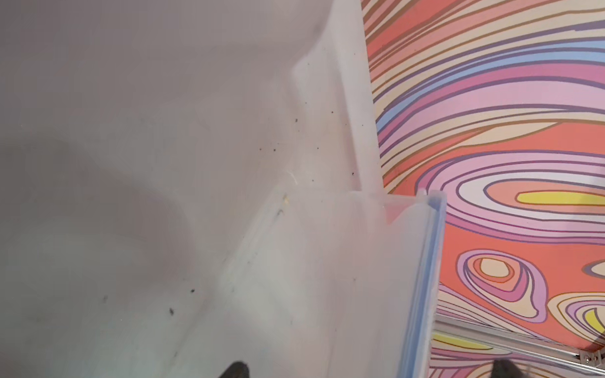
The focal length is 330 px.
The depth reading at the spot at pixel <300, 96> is nineteen centimetres.
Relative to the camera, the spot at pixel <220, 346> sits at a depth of sixteen centimetres.
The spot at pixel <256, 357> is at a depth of eighteen centimetres.
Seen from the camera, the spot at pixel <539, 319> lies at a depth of sixty centimetres.
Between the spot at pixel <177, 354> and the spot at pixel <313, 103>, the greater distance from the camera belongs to the spot at pixel <313, 103>.
